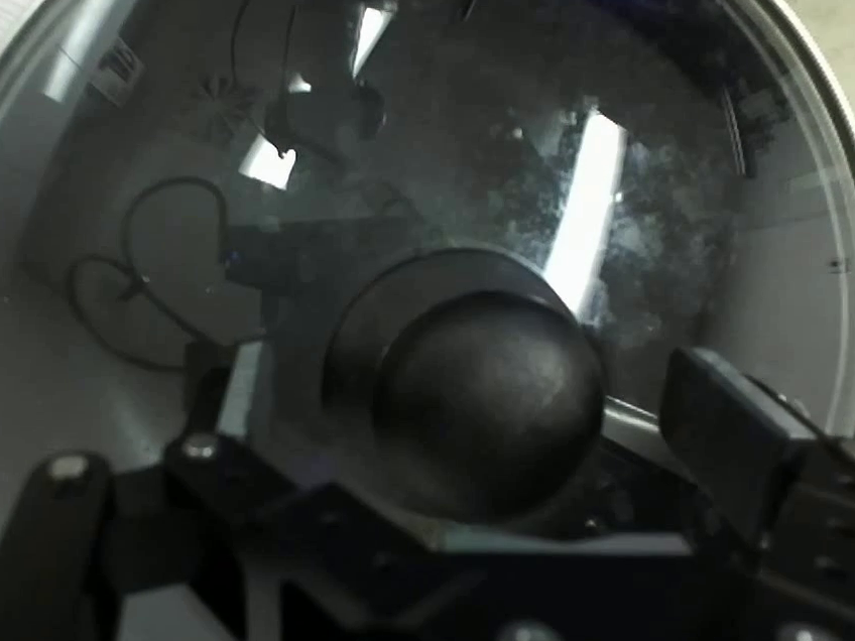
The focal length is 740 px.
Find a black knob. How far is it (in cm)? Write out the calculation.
Location: (490, 394)
Endpoints: (372, 407), (602, 407)
Apparent size = 602 - 372 = 230 px
Actual size ≈ 4.5 cm
Depth = focal length · actual size / apparent size = 740 · 4.5 / 230 = 14.5 cm
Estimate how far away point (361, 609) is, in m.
0.081
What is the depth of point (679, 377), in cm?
15.6
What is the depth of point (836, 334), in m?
0.197
